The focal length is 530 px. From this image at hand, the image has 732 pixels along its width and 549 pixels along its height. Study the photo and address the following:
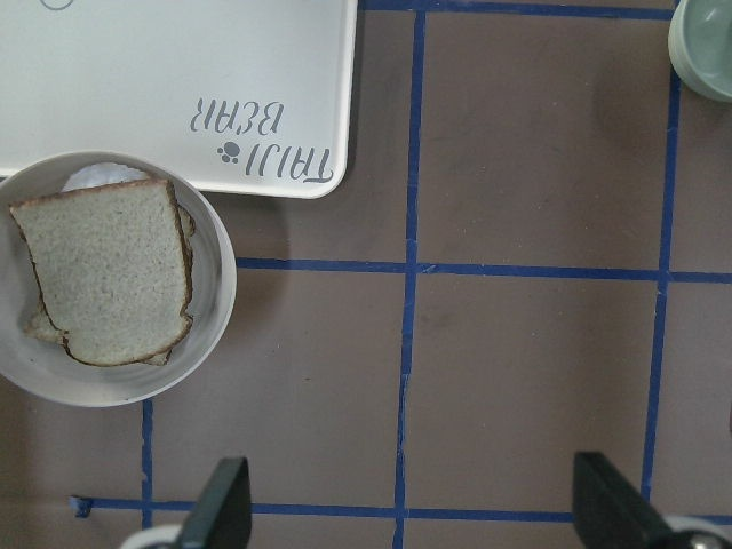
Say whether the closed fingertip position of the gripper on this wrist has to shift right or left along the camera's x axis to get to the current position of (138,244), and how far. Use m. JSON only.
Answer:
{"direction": "left", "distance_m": 0.186}

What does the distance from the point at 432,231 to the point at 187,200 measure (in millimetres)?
217

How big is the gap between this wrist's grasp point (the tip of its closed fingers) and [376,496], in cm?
38.5

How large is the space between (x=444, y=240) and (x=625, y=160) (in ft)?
0.595

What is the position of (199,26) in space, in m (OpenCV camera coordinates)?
(-0.156, -0.220, 0.475)

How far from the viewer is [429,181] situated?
0.487 meters

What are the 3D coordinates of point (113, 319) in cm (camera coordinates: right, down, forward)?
(-19.8, 3.7, 40.4)

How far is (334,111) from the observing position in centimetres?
48.1

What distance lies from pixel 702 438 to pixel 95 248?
566 mm

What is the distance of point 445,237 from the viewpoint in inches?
19.34

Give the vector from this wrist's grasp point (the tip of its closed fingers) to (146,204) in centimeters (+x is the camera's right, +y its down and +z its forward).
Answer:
(-17.9, -11.0, 23.3)

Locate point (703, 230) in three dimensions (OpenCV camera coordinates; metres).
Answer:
(0.309, -0.038, 0.491)

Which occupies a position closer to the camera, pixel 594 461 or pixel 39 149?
pixel 594 461

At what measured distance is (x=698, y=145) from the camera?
48.5 centimetres

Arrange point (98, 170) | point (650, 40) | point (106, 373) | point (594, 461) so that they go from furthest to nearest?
point (650, 40)
point (106, 373)
point (98, 170)
point (594, 461)

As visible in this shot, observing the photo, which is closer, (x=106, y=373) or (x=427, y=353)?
(x=106, y=373)

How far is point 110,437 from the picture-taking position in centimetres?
50.3

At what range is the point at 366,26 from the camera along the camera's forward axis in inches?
18.75

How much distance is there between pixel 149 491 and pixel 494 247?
15.92 inches

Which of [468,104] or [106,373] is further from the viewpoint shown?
[468,104]

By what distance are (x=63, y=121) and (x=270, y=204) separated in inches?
7.98

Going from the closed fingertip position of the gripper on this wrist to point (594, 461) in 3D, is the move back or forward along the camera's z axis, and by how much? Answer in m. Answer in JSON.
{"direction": "back", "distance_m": 0.022}

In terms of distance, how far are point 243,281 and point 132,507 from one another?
24.6 cm

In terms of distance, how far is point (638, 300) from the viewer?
0.496m

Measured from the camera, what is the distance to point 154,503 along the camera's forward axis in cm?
50.9

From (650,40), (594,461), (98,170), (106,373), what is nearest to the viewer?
(594,461)

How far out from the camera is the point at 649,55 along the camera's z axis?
478 millimetres
